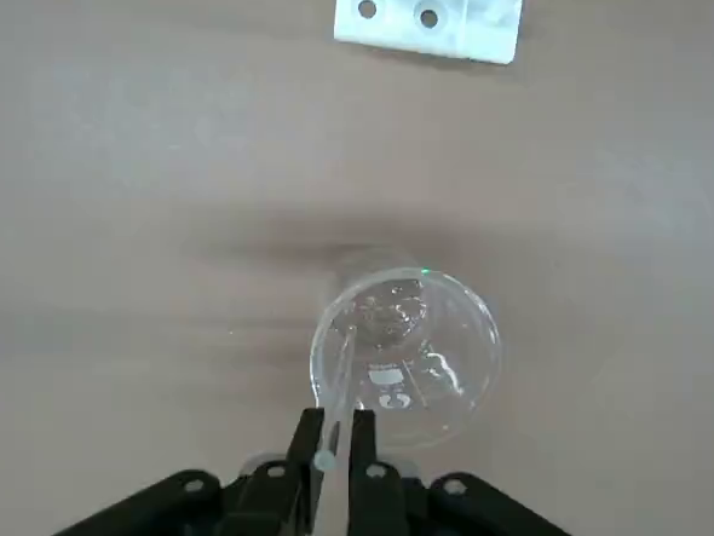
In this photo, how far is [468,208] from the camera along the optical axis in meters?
0.280

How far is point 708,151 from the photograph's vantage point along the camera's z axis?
0.287 m

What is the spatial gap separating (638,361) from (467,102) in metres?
0.205

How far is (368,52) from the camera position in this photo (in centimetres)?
25.9

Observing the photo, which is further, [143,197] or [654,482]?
[654,482]

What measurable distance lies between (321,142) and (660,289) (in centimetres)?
23.6

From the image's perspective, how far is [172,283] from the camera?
0.889ft

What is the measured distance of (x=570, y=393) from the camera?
0.308 m

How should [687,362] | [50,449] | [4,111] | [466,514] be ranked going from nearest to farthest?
[466,514]
[4,111]
[50,449]
[687,362]

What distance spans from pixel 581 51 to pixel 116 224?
281 mm

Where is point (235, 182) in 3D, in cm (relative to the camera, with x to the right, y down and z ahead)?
(-6.8, -4.8, 26.5)

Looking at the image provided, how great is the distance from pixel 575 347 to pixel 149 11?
31.6 centimetres

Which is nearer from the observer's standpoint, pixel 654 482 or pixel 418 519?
pixel 418 519

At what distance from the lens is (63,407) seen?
277mm

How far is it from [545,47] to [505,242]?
11.3 centimetres

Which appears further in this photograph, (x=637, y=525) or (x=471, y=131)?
(x=637, y=525)

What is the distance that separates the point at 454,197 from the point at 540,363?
0.123 m

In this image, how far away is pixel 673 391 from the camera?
315mm

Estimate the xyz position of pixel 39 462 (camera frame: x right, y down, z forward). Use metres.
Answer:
(-0.193, 0.118, 0.282)

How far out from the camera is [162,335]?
0.905ft

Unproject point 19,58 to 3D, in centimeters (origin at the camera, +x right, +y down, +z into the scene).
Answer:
(-17.2, -10.7, 24.4)

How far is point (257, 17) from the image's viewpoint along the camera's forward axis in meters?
0.251

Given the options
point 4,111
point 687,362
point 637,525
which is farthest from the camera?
point 637,525
